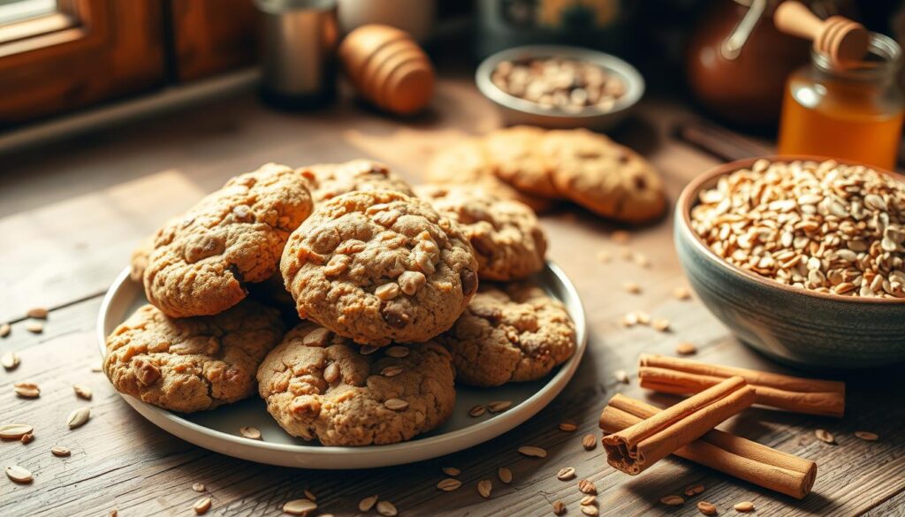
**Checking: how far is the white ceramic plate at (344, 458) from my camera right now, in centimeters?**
54.8

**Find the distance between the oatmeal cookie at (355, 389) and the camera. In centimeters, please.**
55.6

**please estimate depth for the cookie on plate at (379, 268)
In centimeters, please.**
55.5

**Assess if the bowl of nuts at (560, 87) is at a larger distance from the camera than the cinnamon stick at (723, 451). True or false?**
True

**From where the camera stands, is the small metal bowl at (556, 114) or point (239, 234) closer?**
point (239, 234)

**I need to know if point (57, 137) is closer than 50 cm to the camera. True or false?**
False

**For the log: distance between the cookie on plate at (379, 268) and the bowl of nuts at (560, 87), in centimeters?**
34.5

